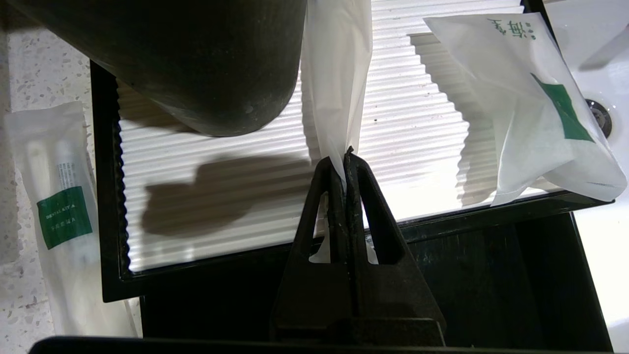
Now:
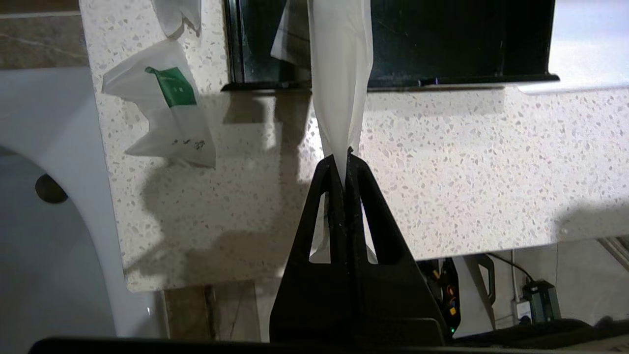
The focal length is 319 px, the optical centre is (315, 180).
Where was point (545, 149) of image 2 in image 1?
out of view
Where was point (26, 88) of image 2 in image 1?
out of view
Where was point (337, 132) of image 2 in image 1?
moved
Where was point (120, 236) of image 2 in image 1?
out of view
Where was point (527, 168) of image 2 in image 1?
out of view
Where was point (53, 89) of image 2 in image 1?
out of view
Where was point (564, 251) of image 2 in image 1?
out of view
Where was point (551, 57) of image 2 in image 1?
out of view
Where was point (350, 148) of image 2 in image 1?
on the gripper
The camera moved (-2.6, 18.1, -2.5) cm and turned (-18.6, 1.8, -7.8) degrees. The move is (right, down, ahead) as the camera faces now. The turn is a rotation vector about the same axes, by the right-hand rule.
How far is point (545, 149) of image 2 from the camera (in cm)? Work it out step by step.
Match in image 1: out of view, so can't triangulate
Depth ≈ 26.1 cm
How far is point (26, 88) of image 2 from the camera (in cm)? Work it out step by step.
Match in image 1: out of view, so can't triangulate
Depth ≈ 42.5 cm
